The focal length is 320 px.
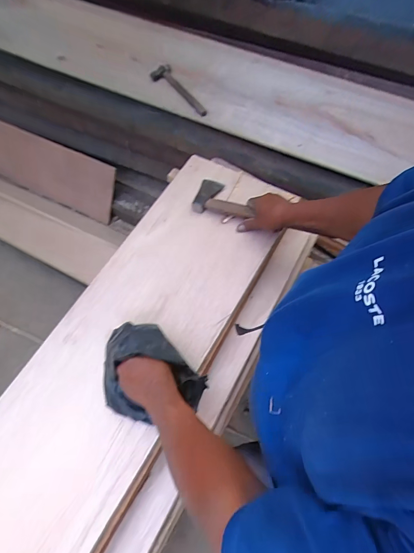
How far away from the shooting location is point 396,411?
17.8 centimetres

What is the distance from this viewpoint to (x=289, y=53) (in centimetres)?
132.6

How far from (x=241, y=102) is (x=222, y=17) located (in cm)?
41.8

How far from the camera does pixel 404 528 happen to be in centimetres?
14.9

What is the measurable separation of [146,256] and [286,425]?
1.698 ft

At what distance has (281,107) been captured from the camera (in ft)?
3.916

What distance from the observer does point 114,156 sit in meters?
1.637

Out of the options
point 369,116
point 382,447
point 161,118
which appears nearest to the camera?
point 382,447

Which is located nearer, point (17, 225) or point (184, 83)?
point (184, 83)

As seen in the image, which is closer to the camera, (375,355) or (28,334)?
(375,355)

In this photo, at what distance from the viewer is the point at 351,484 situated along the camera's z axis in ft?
0.616

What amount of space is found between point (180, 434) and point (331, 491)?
0.714ft

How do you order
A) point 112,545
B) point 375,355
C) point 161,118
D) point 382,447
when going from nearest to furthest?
point 382,447
point 375,355
point 112,545
point 161,118

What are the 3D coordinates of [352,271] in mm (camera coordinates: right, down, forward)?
(123, -4, 272)

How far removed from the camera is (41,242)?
4.898 feet

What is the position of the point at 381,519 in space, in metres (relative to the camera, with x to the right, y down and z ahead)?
(0.089, 0.124, 0.164)

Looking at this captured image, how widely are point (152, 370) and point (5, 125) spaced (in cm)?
187.4

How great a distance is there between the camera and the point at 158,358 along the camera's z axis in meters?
0.530

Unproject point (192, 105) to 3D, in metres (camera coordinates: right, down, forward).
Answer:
(-0.056, -0.664, 1.239)

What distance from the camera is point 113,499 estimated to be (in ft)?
1.815

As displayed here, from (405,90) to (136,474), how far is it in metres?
1.533

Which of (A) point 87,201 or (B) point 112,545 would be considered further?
(A) point 87,201

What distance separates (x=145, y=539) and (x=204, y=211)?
0.665m
